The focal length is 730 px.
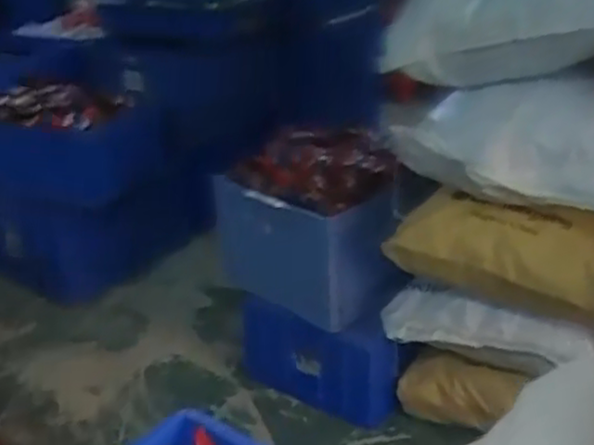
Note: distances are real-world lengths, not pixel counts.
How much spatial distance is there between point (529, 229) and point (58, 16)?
6.415 feet

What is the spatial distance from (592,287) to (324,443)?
0.69 m

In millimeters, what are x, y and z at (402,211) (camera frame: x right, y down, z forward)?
(221, -22, 1522)

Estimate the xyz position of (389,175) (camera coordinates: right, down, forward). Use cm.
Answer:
(19.9, -10.1, 156.5)

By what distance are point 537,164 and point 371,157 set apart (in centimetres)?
45.6

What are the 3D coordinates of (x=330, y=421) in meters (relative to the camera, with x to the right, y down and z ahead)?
(0.080, 0.469, 1.710)

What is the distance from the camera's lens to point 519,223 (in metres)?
1.34

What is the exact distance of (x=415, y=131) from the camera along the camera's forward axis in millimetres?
1374

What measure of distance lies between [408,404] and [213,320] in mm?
613

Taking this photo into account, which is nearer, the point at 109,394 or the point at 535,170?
the point at 535,170

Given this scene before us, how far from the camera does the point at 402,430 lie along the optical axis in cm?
163.8

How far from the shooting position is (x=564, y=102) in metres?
1.23

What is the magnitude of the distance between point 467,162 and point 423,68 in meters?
0.23

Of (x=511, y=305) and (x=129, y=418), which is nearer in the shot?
(x=511, y=305)

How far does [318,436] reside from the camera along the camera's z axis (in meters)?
1.66

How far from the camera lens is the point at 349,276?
1.57m

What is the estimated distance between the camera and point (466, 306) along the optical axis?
147.8cm

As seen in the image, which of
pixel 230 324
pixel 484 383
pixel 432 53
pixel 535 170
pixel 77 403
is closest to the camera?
pixel 535 170

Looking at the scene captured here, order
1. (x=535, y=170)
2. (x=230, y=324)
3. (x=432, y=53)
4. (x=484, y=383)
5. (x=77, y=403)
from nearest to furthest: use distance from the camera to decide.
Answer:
(x=535, y=170)
(x=432, y=53)
(x=484, y=383)
(x=77, y=403)
(x=230, y=324)

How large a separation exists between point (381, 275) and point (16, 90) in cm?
130.4

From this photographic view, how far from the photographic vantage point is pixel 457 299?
4.894 feet

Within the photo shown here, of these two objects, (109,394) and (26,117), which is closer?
(109,394)

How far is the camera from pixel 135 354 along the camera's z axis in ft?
6.62
